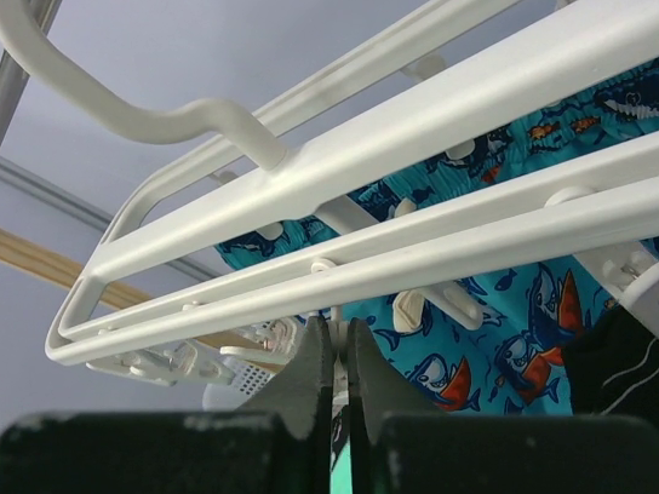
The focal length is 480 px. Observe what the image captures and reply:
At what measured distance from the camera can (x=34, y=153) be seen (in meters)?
0.809

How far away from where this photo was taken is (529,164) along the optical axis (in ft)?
0.846

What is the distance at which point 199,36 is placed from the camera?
506 millimetres

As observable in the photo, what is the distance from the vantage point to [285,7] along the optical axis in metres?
0.449

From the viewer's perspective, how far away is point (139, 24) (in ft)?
1.687

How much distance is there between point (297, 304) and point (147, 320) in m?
0.092

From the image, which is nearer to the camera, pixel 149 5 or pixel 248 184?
pixel 248 184

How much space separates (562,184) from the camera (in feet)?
0.325

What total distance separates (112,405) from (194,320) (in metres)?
0.859

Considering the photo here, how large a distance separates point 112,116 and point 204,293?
0.229 ft

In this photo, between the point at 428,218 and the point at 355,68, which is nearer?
the point at 428,218

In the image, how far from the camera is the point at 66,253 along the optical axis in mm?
908

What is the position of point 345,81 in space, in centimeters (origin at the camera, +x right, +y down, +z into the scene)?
(0.8, -7.6, 22.0)

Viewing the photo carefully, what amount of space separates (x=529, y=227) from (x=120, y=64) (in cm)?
59.4

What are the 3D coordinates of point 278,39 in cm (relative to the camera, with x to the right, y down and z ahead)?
(-5.1, -20.7, 48.2)

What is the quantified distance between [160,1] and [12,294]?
24.28 inches

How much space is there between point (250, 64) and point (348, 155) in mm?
415

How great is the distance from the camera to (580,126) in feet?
0.758

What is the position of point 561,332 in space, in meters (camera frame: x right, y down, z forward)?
(0.165, 0.061, 0.327)

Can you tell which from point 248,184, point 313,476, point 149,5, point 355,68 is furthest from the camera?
point 149,5

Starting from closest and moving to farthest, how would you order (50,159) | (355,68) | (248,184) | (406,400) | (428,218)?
1. (406,400)
2. (428,218)
3. (248,184)
4. (355,68)
5. (50,159)

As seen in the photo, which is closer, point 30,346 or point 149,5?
point 149,5

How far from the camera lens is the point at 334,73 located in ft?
0.738
